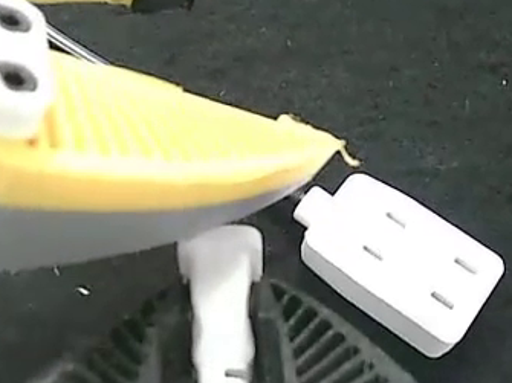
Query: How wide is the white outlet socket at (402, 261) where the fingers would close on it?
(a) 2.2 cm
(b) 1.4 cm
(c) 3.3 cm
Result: (c) 3.3 cm
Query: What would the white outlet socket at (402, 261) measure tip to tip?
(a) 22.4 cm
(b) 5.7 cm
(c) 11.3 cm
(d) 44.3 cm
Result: (b) 5.7 cm
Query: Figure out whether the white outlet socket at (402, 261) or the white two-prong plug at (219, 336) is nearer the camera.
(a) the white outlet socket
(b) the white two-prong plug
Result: (b) the white two-prong plug
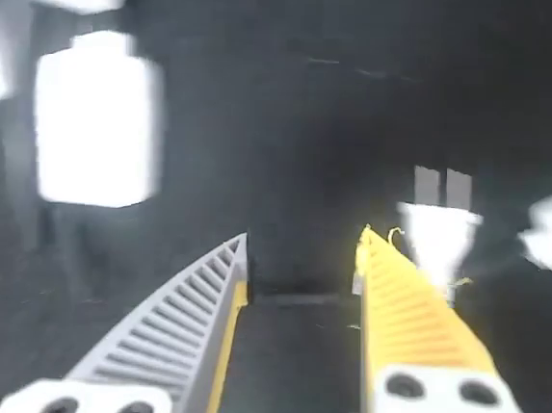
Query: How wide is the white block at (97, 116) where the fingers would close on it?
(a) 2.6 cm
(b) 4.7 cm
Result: (b) 4.7 cm
